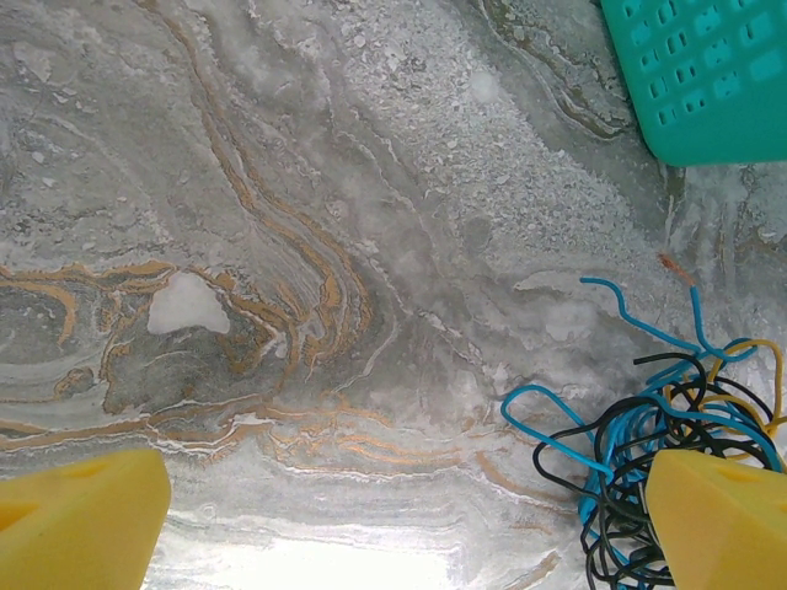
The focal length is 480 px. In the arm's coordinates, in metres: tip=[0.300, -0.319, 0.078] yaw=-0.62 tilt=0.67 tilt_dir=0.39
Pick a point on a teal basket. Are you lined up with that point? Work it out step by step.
Teal basket: at (703, 62)
Going straight down, the gripper lands at: (331, 428)
Offset right in the image ≈ 0.111 m
Offset up in the image ≈ 0.117 m
Image right, in the arm's axes = (cos(yaw), sin(yaw)) = (cos(-0.62), sin(-0.62)) = (0.814, -0.581)
Image up, in the arm's axes = (-sin(yaw), cos(yaw)) = (0.581, 0.814)
Move = offset right × image right + offset up × image up = 0.111 × (0.814, -0.581) + 0.117 × (0.581, 0.814) = (0.158, 0.031) m
New position = tip + move = (0.300, -0.319) + (0.158, 0.031) = (0.458, -0.288) m
Distance to move = √(0.158² + 0.031²) = 0.161 m
Lined up (within 0.02 m)? 0.161 ≥ 0.02, so no
